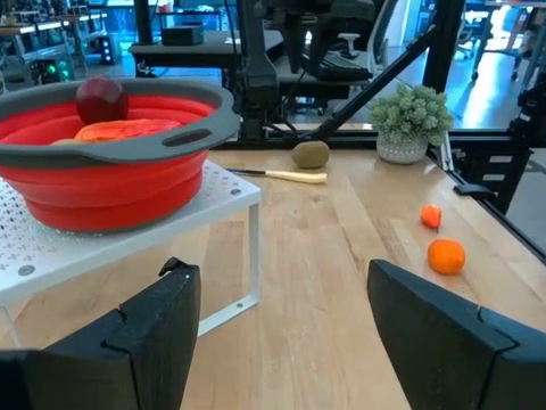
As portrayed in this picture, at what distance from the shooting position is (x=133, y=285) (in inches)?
16.19

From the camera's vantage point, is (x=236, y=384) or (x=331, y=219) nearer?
(x=236, y=384)

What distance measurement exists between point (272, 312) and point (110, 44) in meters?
5.764

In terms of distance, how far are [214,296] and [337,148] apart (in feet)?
1.626

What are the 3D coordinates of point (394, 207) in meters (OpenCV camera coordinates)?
(0.187, 0.005, 0.583)

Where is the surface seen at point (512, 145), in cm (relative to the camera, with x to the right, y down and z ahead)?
(50.9, -12.7, 81.4)

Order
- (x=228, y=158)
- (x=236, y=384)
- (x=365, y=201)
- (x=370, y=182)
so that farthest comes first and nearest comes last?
(x=228, y=158) → (x=370, y=182) → (x=365, y=201) → (x=236, y=384)

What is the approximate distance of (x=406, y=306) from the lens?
85mm

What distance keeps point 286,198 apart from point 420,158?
0.976 ft

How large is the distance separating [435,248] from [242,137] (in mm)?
468

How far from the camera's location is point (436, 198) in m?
0.612

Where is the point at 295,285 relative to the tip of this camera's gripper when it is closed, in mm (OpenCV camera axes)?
(22, 72, 314)

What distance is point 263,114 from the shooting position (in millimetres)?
777

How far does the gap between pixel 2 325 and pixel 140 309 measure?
1.278 feet

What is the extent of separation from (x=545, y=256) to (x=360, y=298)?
258mm

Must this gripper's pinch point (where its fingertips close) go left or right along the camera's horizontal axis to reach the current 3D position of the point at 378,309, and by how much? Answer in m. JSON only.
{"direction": "right", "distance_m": 0.025}

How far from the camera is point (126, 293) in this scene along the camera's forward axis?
1.312 ft

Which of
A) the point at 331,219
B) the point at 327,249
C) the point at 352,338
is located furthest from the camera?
the point at 331,219

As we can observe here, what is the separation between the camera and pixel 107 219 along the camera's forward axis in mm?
243

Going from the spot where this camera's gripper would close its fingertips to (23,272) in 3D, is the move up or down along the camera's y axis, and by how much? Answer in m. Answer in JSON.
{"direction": "down", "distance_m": 0.023}

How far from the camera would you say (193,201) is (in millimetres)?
304

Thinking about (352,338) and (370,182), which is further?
(370,182)

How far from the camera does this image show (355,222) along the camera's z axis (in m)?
0.544

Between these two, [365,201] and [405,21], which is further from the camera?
[405,21]

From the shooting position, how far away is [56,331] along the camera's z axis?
0.349m

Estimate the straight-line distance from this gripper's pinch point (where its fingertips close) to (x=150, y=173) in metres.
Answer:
0.146

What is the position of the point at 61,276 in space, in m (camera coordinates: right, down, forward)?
(-0.139, 0.047, 0.232)
